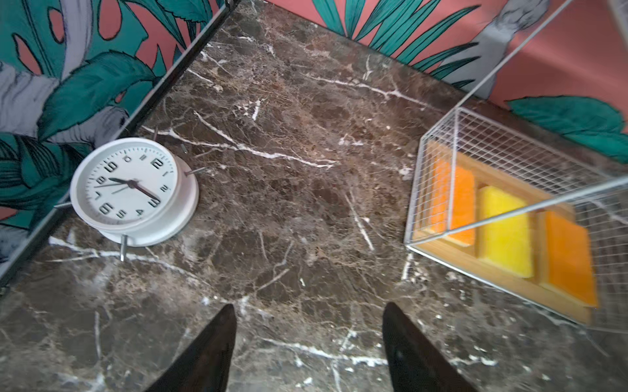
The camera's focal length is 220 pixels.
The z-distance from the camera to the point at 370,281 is 298 millimeters.
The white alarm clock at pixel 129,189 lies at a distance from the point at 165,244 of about 72 millimeters.
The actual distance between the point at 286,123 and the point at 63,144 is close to 294 millimeters.
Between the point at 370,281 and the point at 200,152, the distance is 292 millimeters.
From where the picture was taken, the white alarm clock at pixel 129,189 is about 243 millimeters away.
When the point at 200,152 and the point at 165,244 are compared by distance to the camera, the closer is the point at 165,244.
